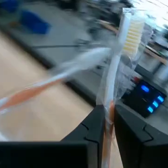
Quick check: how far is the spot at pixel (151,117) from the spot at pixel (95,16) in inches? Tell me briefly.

About 86.4 inches.

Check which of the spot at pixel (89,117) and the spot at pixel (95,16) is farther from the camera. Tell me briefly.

The spot at pixel (95,16) is farther.

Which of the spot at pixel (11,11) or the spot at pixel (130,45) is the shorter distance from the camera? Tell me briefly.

The closer one is the spot at pixel (130,45).

